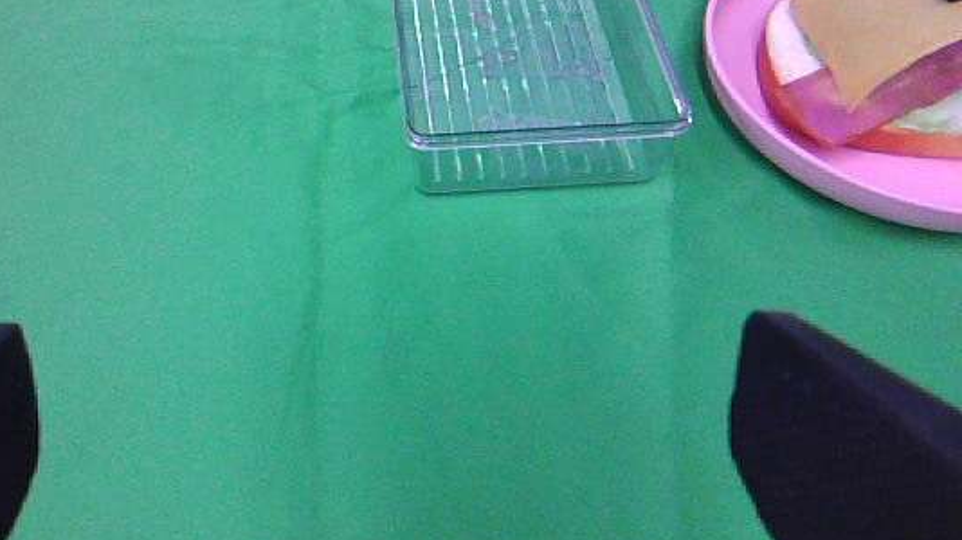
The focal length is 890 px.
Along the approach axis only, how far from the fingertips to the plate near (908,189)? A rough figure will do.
30 centimetres
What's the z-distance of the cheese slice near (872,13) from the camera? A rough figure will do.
44 centimetres
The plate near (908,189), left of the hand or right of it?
Right
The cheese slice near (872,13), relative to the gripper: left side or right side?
Right
